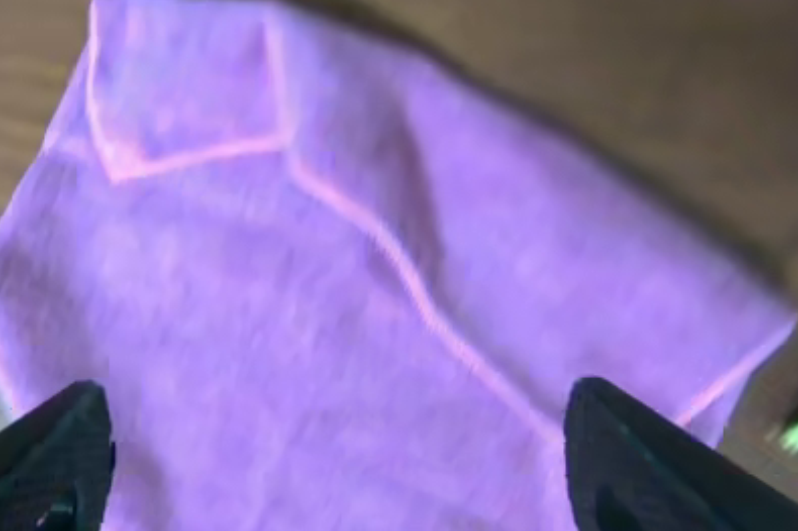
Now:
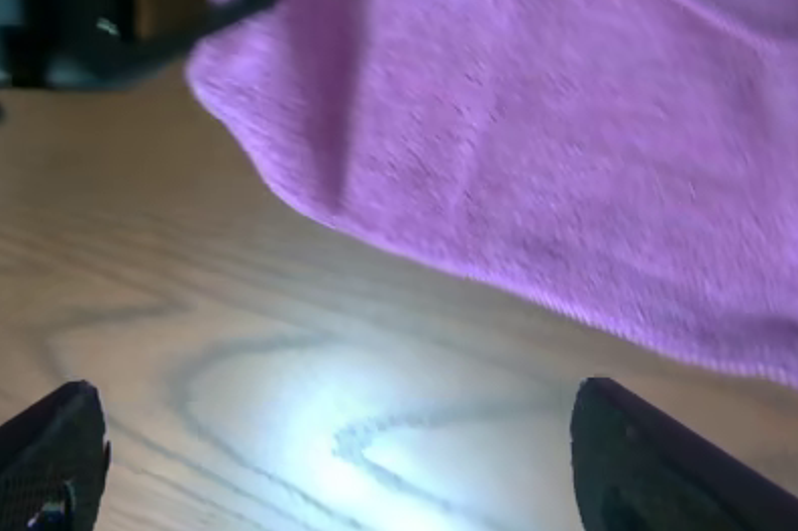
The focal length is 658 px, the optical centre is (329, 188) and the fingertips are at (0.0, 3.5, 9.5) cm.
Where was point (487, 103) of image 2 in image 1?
[286, 427]
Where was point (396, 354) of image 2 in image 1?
out of view
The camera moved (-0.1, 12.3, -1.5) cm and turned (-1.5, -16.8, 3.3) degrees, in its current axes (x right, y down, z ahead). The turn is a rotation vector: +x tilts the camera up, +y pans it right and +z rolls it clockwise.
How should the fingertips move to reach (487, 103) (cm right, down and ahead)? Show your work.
Same point in image 1: (286, 427)
Lens distortion: small
Without the rotation = (286, 427) rotated by (1.5, 16.8, -3.3) degrees = (495, 410)
Shift in y = 410 - 103 = 307 px
Pixels from centre = 410 - 188 = 222 px
Depth = (focal length * move down - pixels from centre * move ahead) / shift = (658 * 12.3 - 222 * (-1.5)) / 307 = (8093.4 - (-333)) / 307 = 8426.4 / 307 = 27.4 cm
Right of the camera = (x - centre x) * depth / focal length = (487 - 329) * 27.4 / 658 = 6.6 cm
Down from the camera = (y - centre y) * depth / focal length = (103 - 188) * 27.4 / 658 = -3.5 cm
Offset = (right, down, depth) - fingertips = (6.6, -3.5, 27.4) - (0.0, 3.5, 9.5) = (6.6, -7.0, 17.9) cm
Between the fingers? no
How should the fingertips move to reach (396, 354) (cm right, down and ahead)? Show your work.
Same point in image 1: out of view, so can't triangulate
Depth by eye: about 28.4 cm
Right of the camera = (x - centre x) * depth / focal length = (396 - 329) * 28.4 / 658 = 2.9 cm
Down from the camera = (y - centre y) * depth / focal length = (354 - 188) * 28.4 / 658 = 7.2 cm
Offset = (right, down, depth) - fingertips = (2.9, 7.2, 28.4) - (0.0, 3.5, 9.5) = (2.9, 3.7, 18.9) cm
Between the fingers? no
